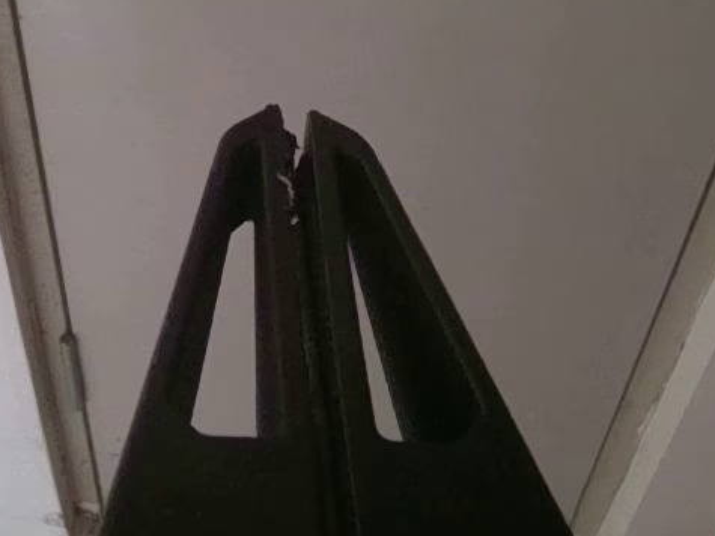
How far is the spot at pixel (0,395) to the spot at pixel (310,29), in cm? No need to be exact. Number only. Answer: 45
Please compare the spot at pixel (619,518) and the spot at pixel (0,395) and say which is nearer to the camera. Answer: spot at pixel (0,395)
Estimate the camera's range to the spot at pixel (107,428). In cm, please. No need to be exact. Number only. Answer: 94
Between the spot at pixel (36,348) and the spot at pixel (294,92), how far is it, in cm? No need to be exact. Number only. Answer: 34
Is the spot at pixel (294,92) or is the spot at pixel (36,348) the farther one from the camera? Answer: spot at pixel (36,348)
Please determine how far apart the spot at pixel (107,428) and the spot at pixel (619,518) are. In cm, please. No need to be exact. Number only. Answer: 51
